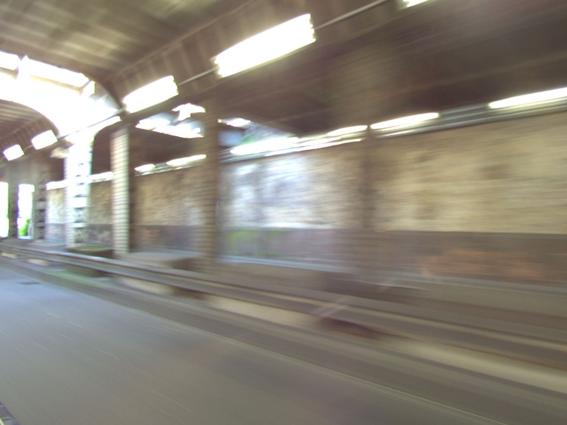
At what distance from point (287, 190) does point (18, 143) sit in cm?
993

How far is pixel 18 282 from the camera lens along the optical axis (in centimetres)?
932

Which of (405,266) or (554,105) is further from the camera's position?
(405,266)

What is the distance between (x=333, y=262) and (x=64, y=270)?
7.42 metres

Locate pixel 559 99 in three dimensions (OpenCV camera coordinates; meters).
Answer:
(6.12, -2.43, 8.32)

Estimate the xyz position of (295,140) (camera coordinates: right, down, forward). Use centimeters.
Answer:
(43, -245, 1331)

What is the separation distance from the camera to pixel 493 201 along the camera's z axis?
9.36 m

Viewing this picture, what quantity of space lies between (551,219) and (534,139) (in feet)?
6.06

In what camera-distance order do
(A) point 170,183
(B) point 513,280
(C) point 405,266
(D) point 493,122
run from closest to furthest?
(B) point 513,280, (D) point 493,122, (C) point 405,266, (A) point 170,183

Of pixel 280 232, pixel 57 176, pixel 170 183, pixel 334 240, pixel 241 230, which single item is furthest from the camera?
pixel 57 176

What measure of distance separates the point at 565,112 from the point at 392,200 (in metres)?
4.54

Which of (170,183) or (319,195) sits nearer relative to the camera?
(319,195)

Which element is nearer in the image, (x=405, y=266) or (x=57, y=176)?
(x=405, y=266)

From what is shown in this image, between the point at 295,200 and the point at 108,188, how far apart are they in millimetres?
15544

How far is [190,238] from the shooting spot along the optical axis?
1789cm

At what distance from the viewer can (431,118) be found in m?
10.2

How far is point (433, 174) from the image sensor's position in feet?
34.1

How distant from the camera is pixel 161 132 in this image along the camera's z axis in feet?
48.3

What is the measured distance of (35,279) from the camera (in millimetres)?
10063

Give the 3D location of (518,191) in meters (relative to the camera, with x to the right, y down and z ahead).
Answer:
(5.62, -0.49, 9.01)

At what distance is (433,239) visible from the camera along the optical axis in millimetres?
10203

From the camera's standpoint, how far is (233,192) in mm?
16049

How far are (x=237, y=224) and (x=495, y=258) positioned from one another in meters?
9.60
